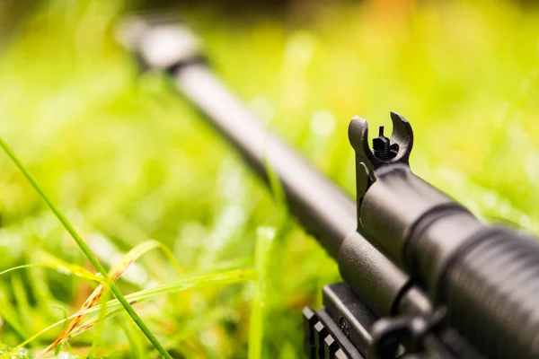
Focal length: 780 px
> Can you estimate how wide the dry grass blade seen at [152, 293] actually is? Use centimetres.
0.4 cm
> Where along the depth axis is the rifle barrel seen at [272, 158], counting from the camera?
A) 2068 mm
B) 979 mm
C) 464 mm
C
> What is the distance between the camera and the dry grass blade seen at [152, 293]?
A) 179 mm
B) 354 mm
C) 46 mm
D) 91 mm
B
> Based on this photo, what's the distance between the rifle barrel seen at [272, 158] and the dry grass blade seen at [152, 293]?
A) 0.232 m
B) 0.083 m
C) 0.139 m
C
